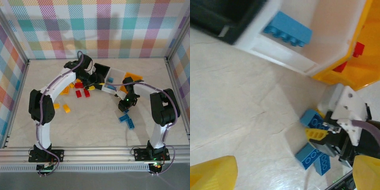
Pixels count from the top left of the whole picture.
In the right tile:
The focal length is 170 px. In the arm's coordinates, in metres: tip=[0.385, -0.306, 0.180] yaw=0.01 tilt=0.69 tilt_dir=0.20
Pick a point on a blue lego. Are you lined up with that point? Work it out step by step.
Blue lego: pixel (287, 28)
Spot straight below the gripper: (216, 98)
Error right in the picture ≈ 0.084 m
Error up in the picture ≈ 0.081 m
Picture right, in the arm's axes = (cos(yaw), sin(yaw)) = (cos(0.01), sin(0.01)) = (1.000, 0.010)
Picture up, in the arm's axes = (-sin(yaw), cos(yaw)) = (-0.010, 1.000)
Move = error right · picture right + error up · picture up = 0.084 · (1.000, 0.010) + 0.081 · (-0.010, 1.000) = (0.083, 0.082) m
Goal = tip + move = (0.385, -0.306) + (0.083, 0.082) = (0.468, -0.224) m
Distance to move = √(0.083² + 0.082²) = 0.117 m
Lined up (within 0.02 m)? 0.117 ≥ 0.02, so no
